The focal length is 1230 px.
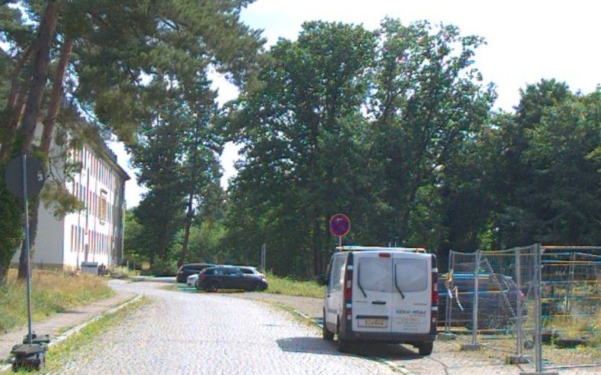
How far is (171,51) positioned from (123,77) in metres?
1.68

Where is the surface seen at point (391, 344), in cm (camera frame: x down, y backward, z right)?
(323, -2650, 197)

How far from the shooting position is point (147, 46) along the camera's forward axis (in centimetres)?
3546

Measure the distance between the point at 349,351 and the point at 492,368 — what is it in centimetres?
361

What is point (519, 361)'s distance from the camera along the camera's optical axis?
21.9m

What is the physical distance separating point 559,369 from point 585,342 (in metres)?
5.72

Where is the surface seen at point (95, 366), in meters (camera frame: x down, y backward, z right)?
(2.50, -17.81, -3.02)

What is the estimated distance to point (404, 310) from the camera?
77.2ft

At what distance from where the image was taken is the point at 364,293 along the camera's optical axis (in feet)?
77.2

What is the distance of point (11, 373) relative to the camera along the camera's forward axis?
16328 mm

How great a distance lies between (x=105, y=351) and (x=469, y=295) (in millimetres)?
9472

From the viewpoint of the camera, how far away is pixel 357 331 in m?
23.2

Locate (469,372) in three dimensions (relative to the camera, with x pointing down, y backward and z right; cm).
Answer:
(282, -1962, 270)

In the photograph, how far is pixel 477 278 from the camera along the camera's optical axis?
25759 mm

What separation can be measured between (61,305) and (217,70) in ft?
27.7

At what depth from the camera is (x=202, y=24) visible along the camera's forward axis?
37.0 meters

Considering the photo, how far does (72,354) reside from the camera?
65.4ft
